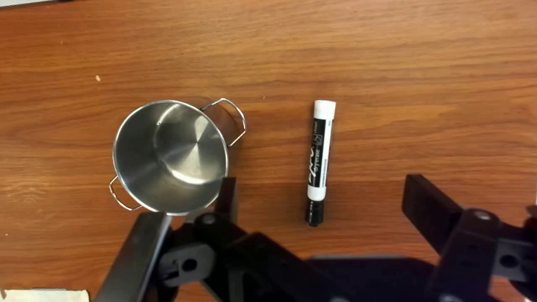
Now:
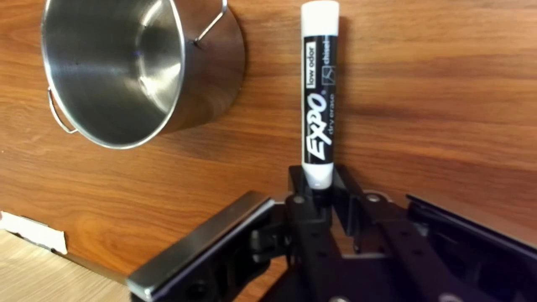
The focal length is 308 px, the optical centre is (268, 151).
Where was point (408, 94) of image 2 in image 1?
[339, 150]
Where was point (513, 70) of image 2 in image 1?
[386, 134]
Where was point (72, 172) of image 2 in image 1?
[92, 238]
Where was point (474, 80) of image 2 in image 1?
[370, 140]
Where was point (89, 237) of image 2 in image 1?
hidden
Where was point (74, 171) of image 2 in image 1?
[94, 237]
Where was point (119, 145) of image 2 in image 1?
[184, 213]
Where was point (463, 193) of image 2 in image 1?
[375, 197]
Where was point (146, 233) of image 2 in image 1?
hidden
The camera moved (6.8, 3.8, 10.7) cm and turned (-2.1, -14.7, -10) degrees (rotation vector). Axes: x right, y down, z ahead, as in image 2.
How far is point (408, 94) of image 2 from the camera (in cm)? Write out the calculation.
In image 1: (339, 150)
Lens distortion: small
Corrected for the turn = (339, 150) rotated by (2.1, 14.7, 10) degrees = (429, 159)
Parallax in y = 159 − 94 = 65 px
Pixels from centre = 159 − 151 = 8 px
Depth = (focal length × move down − pixels from centre × move ahead) ÷ parallax = (308 × 3.8 − 8 × 10.7) ÷ 65 = (1170.4 − 85.6) ÷ 65 = 1084.8 ÷ 65 = 16.7 cm
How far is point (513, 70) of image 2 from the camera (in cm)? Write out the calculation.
In image 1: (386, 134)
Lens distortion: small
Corrected for the turn = (386, 134) rotated by (2.1, 14.7, 10) degrees = (491, 151)
Parallax in y = 151 − 70 = 81 px
Pixels from centre = 151 − 151 = 0 px
Depth = (focal length × move down − pixels from centre × move ahead) ÷ parallax = (308 × 3.8 − 0 × 10.7) ÷ 81 = (1170.4 − 0) ÷ 81 = 1170.4 ÷ 81 = 14.4 cm
